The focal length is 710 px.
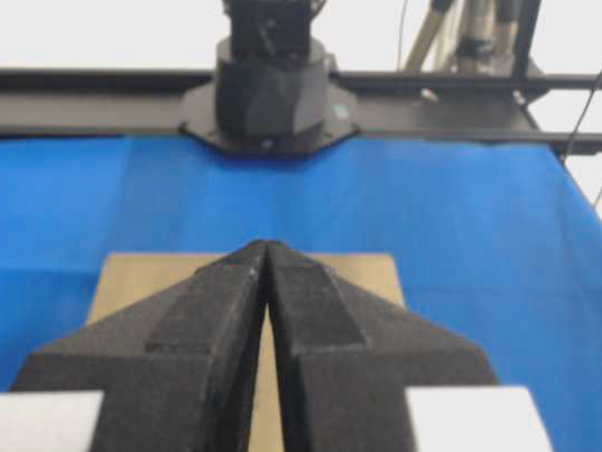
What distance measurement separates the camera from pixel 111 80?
0.919 meters

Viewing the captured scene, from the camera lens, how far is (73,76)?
0.913 meters

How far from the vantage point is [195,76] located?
36.33 inches

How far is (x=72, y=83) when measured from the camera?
3.005 feet
